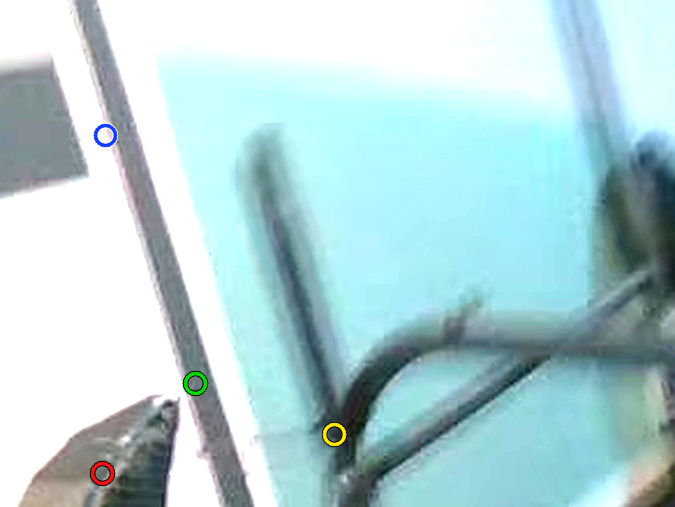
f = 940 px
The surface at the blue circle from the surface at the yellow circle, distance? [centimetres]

79.5 cm.

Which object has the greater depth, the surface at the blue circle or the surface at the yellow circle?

The surface at the blue circle.

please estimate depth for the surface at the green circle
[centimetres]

127.7 cm.

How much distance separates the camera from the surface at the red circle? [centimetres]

8.7 cm.

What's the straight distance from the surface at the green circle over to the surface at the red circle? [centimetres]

121.2 cm.

